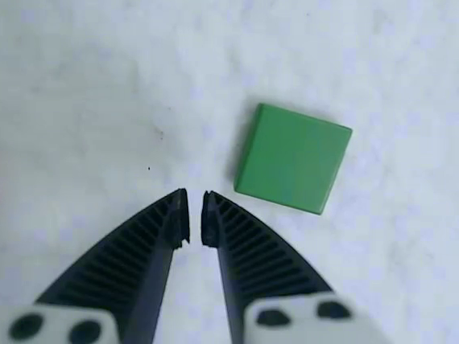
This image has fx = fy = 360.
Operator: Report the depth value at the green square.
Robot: 13.8 centimeters
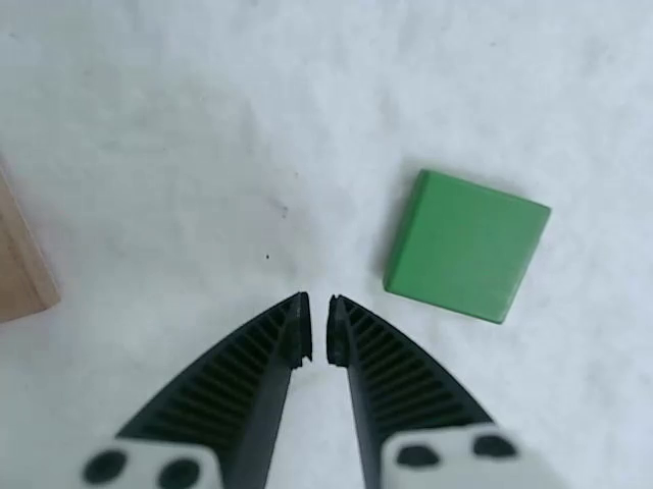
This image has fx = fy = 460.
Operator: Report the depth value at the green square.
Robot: 12.6 centimeters
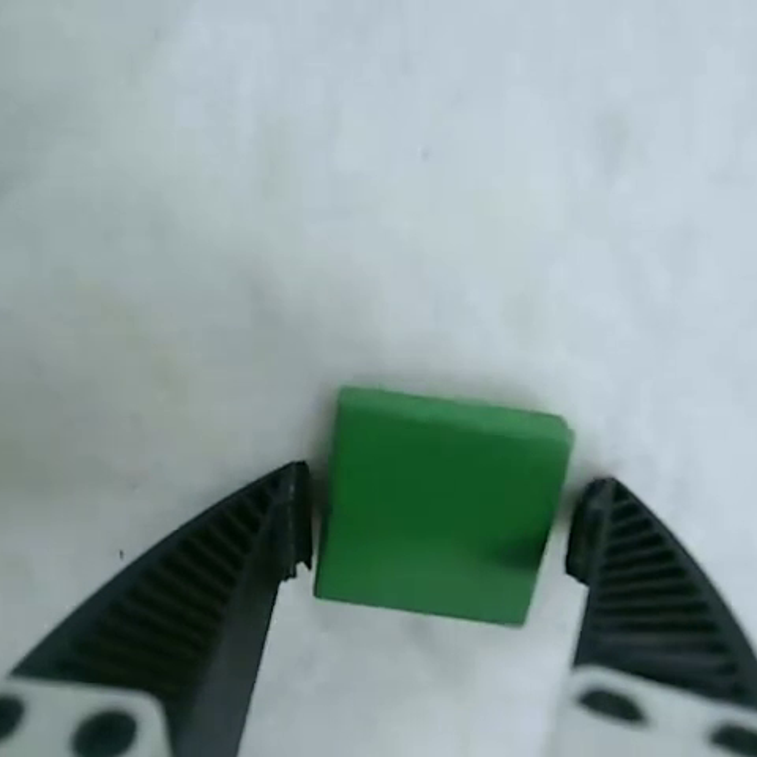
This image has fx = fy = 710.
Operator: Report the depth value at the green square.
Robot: 11.4 centimeters
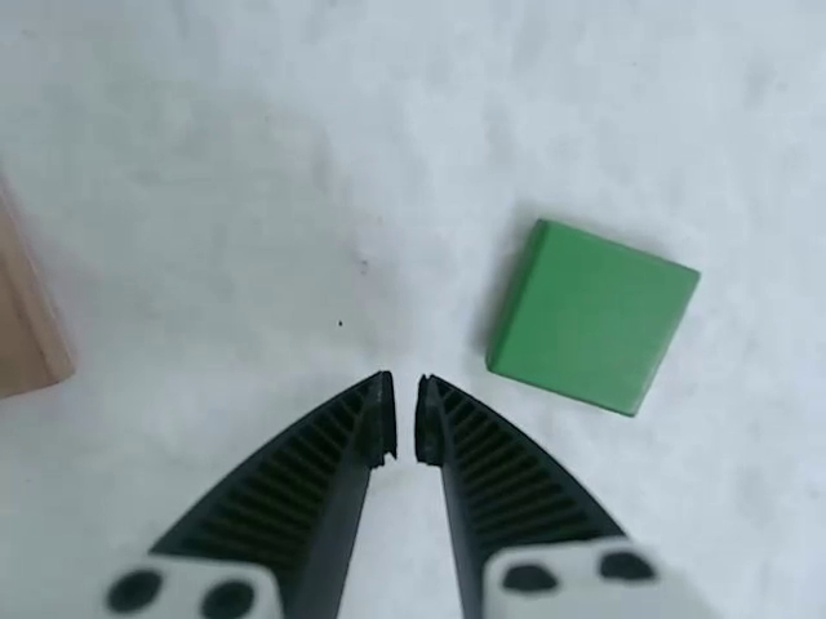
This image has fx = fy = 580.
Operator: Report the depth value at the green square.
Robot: 12.8 centimeters
